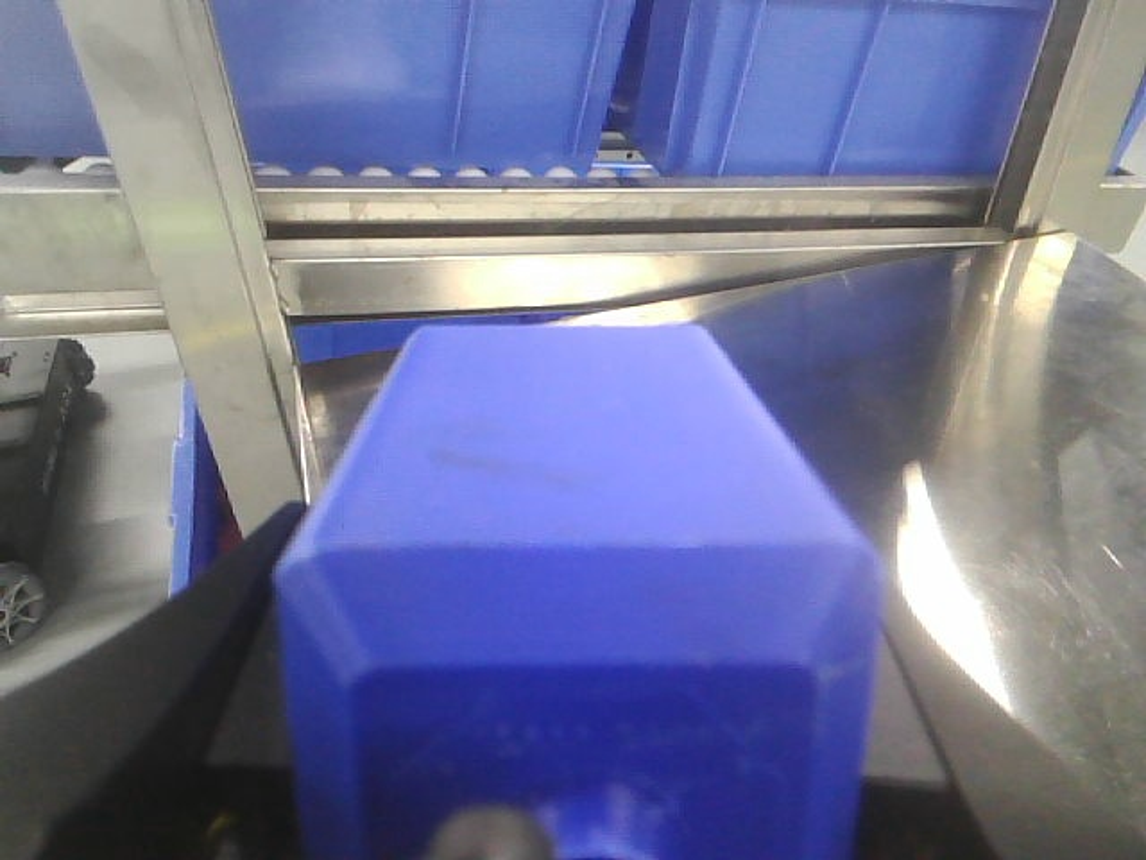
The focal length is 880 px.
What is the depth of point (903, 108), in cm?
67.9
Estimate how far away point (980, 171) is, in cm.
72.1
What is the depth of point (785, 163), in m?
0.68
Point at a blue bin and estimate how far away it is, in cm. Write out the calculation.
Pixel: (778, 88)
Opposite edges: (641, 87), (1026, 87)
Apparent span = 1026 - 641 = 385 px
Actual span: about 28.4 cm
Depth = focal length * actual span / apparent span = 880 * 28.4 / 385 = 64.9 cm
